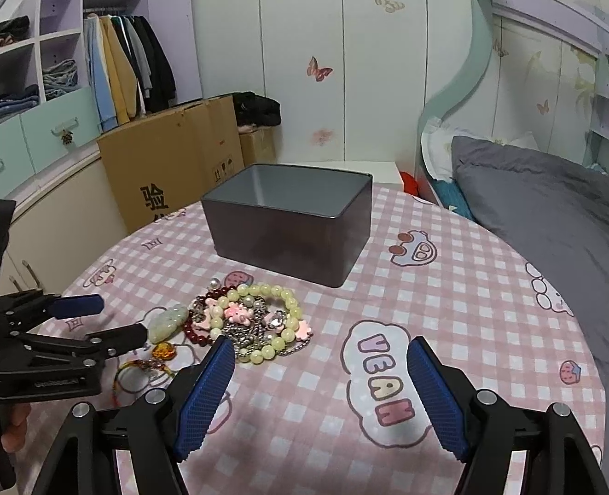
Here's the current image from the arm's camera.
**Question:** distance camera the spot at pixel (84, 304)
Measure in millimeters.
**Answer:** Its depth is about 193mm.

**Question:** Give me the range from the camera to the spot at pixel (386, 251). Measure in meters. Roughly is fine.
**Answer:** About 0.27m from the camera.

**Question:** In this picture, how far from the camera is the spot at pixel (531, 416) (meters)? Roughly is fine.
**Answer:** I'd say 0.05m.

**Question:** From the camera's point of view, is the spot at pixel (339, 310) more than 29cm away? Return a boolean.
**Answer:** False

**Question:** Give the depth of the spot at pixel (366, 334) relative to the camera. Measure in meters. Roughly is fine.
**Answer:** Estimated at 0.19m.

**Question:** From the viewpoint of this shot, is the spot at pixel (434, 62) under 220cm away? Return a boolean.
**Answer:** True

